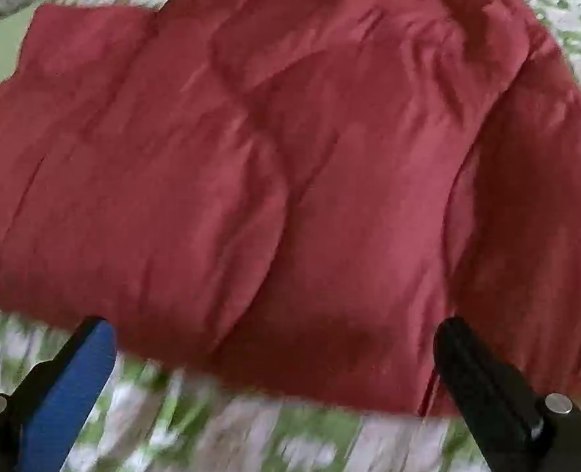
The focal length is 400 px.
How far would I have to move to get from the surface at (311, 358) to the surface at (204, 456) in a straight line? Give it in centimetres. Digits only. 10.2
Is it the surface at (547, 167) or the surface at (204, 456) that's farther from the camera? surface at (204, 456)
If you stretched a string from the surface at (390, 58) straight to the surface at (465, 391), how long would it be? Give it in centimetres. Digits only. 15.4
